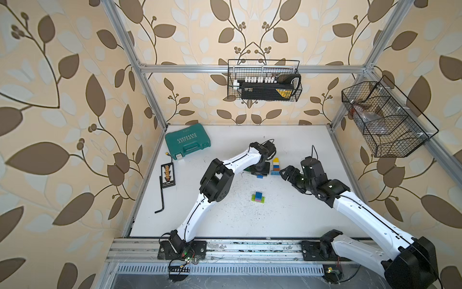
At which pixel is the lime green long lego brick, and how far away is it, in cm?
(263, 201), 89.4 cm
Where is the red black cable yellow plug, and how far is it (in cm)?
(171, 161), 103.6 cm
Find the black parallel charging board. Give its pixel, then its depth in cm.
(169, 175), 97.0 cm
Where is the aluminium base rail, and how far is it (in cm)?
(256, 256), 74.4 cm
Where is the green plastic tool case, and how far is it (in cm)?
(182, 143), 107.3 cm
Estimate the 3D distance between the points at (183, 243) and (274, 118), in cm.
90.9
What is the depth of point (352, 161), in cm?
107.5
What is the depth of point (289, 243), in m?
0.783
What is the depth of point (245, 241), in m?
0.781
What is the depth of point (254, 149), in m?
0.730
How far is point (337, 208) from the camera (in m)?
0.544
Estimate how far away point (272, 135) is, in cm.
117.4
